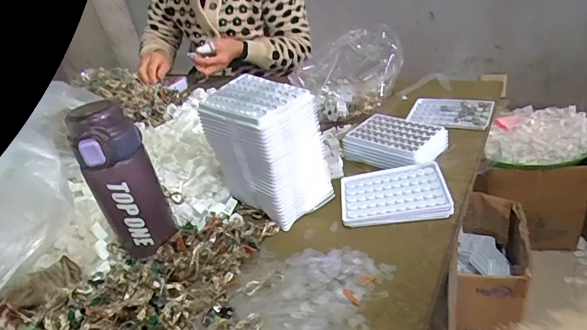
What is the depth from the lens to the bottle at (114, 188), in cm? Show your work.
Edges: (90, 102), (151, 255)
True size parallel to the image plane ~ 18.8 cm
Size in the image = sqrt((151 - 90)**2 + (255 - 102)**2) = 165 px
Focal length ~ 400 px
Distance from the camera = focal length * true size / size in the image = 400 * 18.8 / 165 = 45.6 cm
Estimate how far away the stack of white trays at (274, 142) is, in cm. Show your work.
Edges: (241, 75), (302, 215)
True size parallel to the image plane ~ 20.0 cm
Size in the image = sqrt((302 - 241)**2 + (215 - 75)**2) = 153 px
Distance from the camera = focal length * true size / size in the image = 400 * 20.0 / 153 = 52.3 cm
